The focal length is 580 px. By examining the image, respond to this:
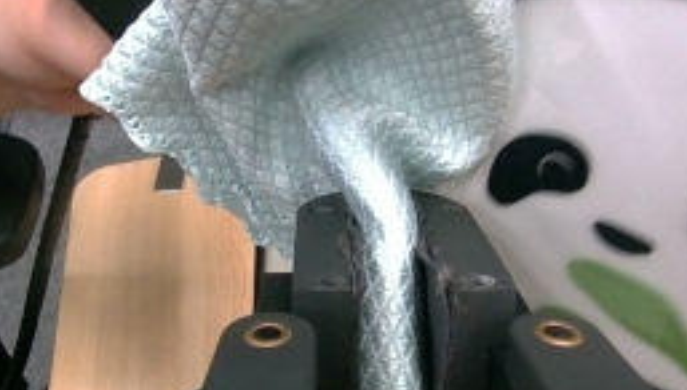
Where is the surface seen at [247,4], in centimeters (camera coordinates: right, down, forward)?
(-1.3, -2.5, 7.7)

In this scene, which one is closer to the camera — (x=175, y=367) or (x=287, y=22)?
(x=287, y=22)

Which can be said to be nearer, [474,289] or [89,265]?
[474,289]

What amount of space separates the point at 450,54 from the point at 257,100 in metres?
0.031

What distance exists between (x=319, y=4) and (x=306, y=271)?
36 millimetres

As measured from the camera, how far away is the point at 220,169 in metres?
0.119

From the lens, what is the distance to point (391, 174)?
9.1cm

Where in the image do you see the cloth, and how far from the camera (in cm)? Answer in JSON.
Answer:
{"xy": [324, 36], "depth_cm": 8.5}

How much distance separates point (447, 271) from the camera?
0.253 feet

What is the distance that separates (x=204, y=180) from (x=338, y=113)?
0.048 meters

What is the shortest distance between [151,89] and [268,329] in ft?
0.160

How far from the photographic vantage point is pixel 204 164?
11.9 cm

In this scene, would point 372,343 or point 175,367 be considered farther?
point 175,367

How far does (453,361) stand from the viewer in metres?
0.076

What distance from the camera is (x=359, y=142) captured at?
8.9cm

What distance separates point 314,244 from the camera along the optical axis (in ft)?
0.280

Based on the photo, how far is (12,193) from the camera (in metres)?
0.289

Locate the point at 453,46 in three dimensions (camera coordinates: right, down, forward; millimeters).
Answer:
(15, -21, 81)
